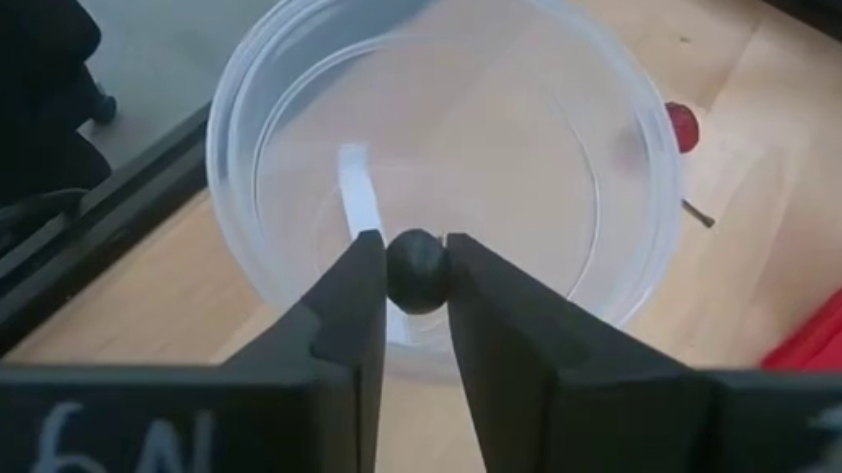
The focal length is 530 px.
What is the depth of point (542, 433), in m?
0.06
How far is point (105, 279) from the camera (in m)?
0.19
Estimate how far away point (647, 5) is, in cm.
30.5
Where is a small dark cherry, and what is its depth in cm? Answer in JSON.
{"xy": [416, 265], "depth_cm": 10.0}
